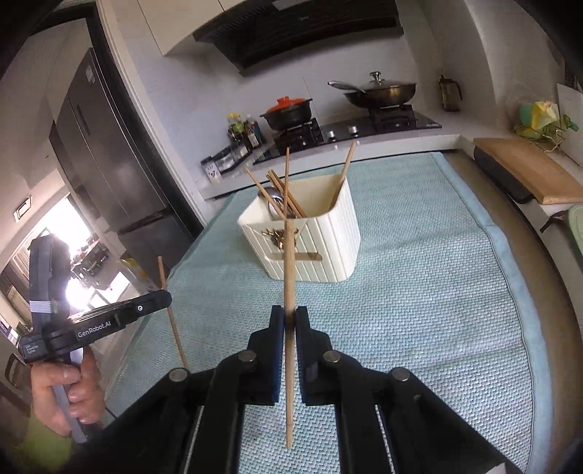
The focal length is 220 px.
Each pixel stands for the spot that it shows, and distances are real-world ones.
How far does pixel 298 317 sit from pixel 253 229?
0.768ft

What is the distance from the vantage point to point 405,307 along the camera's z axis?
10.41 inches

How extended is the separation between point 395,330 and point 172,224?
1081 mm

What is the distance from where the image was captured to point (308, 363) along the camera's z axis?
7.8cm

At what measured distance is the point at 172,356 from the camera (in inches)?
13.52

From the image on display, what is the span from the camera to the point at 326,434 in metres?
0.18

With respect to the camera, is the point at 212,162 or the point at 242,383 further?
the point at 212,162

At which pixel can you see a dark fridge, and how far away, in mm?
(109, 156), 817 mm

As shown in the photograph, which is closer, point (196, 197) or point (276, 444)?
point (276, 444)

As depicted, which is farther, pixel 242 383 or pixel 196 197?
pixel 196 197

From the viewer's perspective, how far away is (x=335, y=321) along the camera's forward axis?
0.29 m

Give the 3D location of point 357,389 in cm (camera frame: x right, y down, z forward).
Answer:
(2.3, 4.5, 6.1)

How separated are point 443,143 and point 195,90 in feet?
3.73

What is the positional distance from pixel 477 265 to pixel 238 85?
4.558 feet

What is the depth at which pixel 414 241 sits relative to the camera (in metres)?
0.34

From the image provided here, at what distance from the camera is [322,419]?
0.20 metres

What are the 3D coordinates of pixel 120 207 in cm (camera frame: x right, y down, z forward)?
(-103.2, -27.7, 107.8)

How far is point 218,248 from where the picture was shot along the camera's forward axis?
0.57 metres
